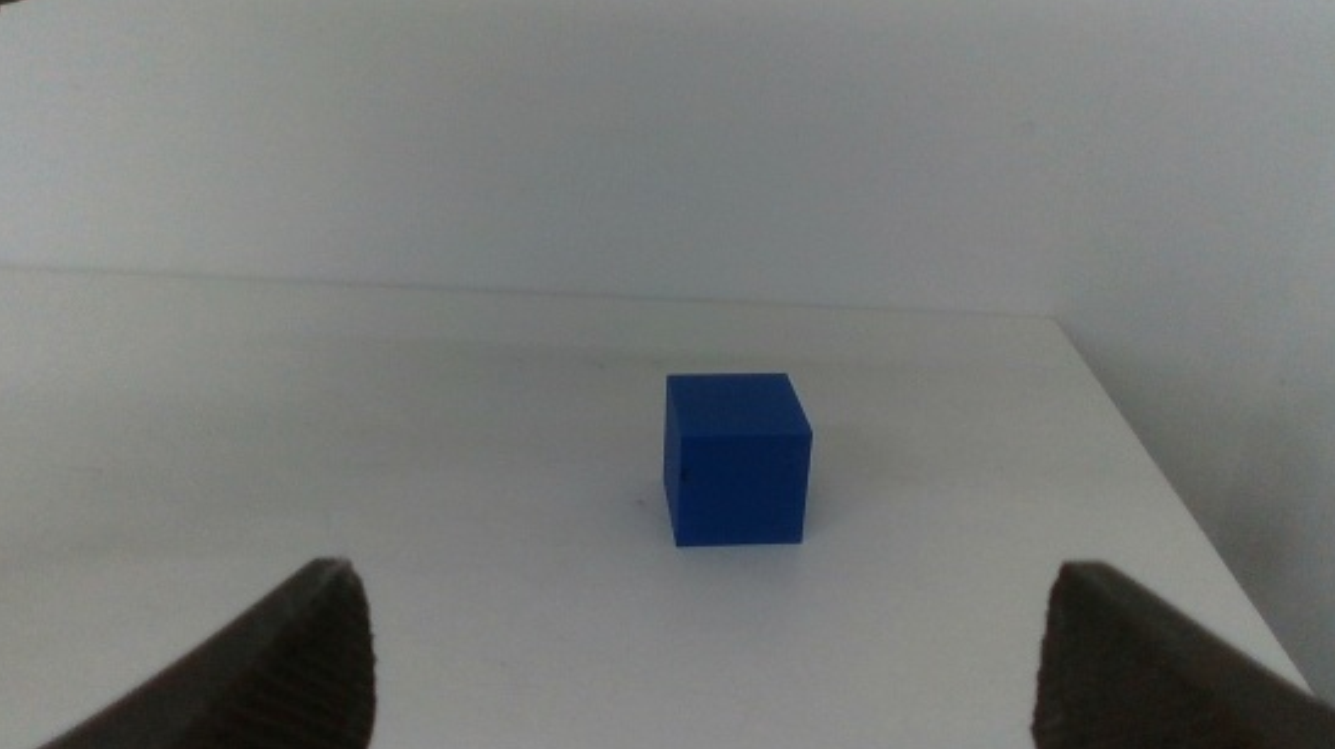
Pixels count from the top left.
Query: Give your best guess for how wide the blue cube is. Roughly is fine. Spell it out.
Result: fifty-five millimetres
